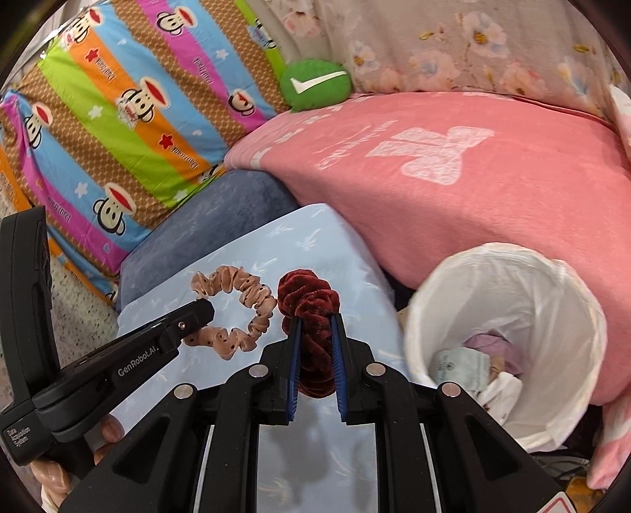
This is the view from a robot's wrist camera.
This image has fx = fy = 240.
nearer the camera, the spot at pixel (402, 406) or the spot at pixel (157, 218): the spot at pixel (402, 406)
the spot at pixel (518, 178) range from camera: 27.4 centimetres
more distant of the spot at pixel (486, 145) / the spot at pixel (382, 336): the spot at pixel (486, 145)
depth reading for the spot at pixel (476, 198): 28.7 centimetres
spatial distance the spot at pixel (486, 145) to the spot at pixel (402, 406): 51.2 centimetres
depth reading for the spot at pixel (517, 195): 25.8 centimetres
